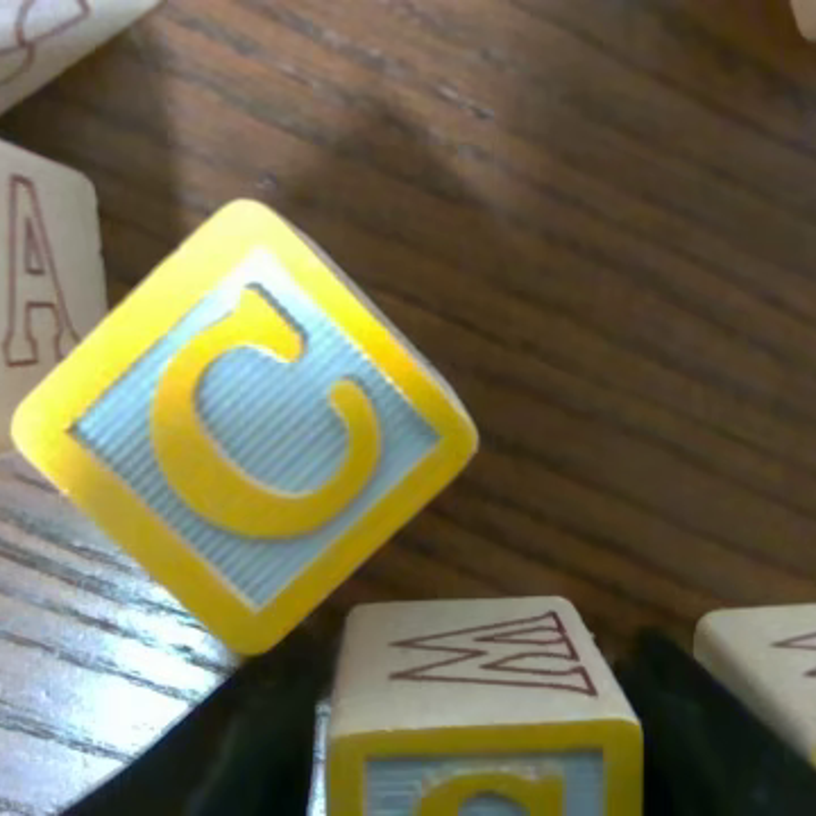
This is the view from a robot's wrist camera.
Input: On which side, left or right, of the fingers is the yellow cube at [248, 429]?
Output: Left for the yellow cube at [248, 429].
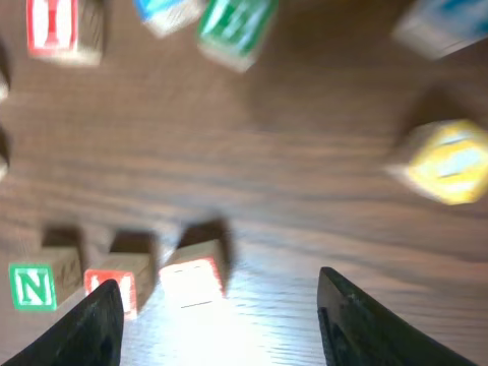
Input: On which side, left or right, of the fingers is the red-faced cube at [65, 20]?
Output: Left for the red-faced cube at [65, 20].
